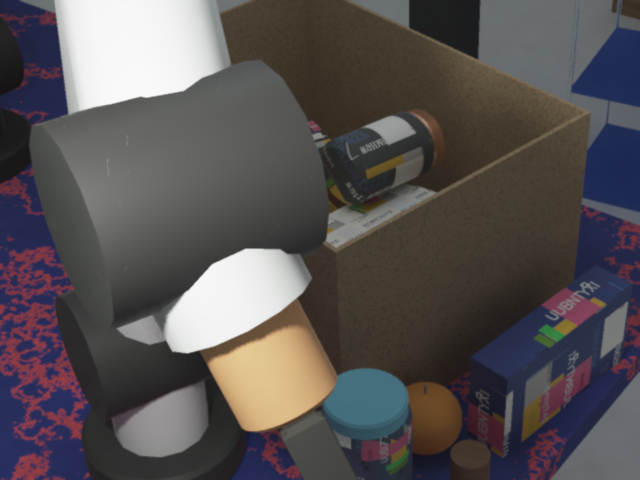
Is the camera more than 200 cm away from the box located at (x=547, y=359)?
Nope.
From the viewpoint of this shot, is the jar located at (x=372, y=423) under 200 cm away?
Yep.
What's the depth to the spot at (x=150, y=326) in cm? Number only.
92.8
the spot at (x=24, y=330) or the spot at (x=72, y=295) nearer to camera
spot at (x=72, y=295)
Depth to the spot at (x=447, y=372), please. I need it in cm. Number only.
111.8
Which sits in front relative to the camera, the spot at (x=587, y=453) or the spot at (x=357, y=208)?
spot at (x=357, y=208)
